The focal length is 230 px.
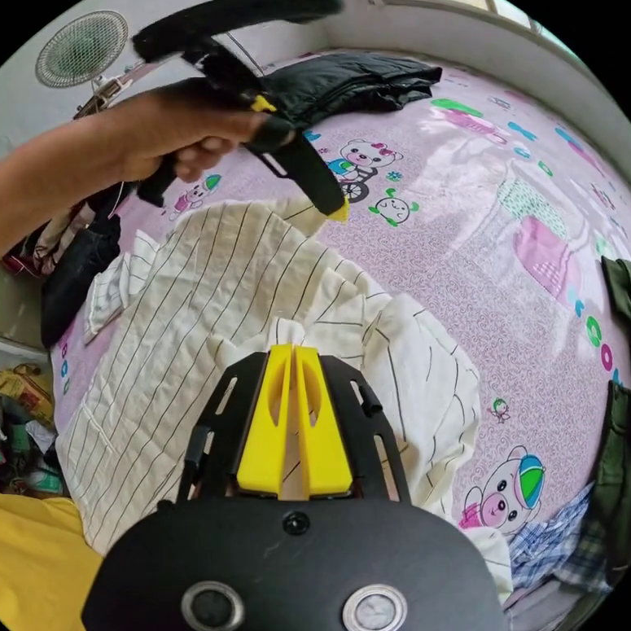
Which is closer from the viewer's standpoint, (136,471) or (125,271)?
(136,471)

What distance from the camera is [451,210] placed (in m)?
0.24

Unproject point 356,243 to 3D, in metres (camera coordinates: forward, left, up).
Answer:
(0.248, -0.045, 0.079)

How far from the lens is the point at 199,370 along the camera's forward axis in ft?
0.72

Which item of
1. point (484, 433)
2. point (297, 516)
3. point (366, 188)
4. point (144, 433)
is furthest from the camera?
point (366, 188)

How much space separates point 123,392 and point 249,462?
29.7 cm

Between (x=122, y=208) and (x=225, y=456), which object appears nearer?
(x=225, y=456)

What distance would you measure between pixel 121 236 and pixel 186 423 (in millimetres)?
491

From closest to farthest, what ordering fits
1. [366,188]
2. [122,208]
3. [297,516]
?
[297,516], [366,188], [122,208]

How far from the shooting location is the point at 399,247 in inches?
9.27

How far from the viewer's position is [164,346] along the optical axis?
23.6 cm

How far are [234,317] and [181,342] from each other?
7.2 centimetres

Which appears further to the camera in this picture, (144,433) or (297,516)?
(144,433)

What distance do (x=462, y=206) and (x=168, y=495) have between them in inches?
18.95

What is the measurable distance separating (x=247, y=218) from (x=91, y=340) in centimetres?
38.7

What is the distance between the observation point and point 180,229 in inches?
9.92

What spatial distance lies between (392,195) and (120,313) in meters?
0.46

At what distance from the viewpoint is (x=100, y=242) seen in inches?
13.56

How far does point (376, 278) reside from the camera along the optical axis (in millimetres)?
227

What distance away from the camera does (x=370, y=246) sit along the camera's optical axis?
0.24 meters

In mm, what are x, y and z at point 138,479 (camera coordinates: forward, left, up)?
(175, 215, -195)

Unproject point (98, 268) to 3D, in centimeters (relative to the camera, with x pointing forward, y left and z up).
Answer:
(34.1, 44.6, 11.8)

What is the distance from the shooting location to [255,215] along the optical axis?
0.745ft
